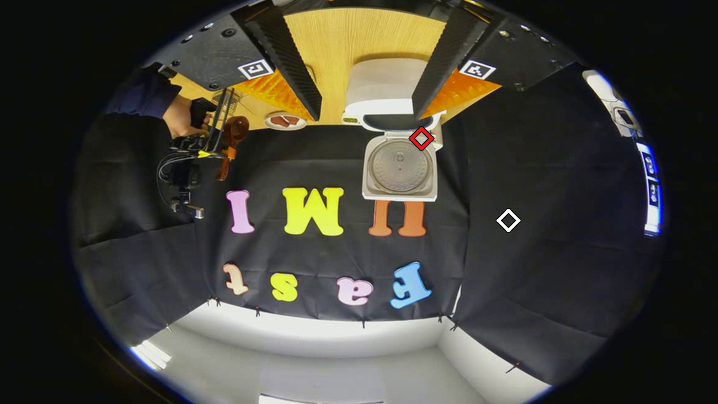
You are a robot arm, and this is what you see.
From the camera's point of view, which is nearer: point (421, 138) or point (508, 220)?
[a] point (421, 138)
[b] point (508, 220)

[a] point (421, 138)

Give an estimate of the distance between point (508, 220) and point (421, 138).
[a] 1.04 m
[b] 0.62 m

[b] 0.62 m

